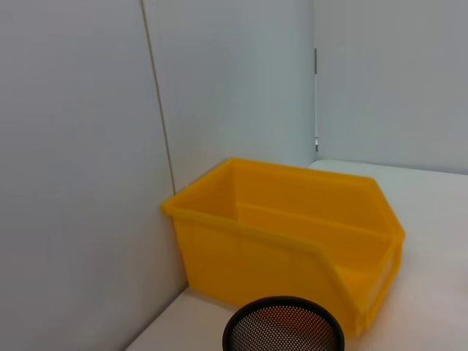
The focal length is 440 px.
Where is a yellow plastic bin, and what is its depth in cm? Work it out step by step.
Location: (249, 246)
Edge pixels: (165, 203), (399, 268)
Size in pixels = sqrt((399 - 165)^2 + (268 - 203)^2) = 243 px
Physical size ≈ 25.8 cm
Distance from the camera = focal length * physical size / size in pixels = 440 * 25.8 / 243 = 46.7 cm
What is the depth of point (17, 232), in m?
0.34
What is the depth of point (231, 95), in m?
0.56
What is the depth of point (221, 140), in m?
0.56
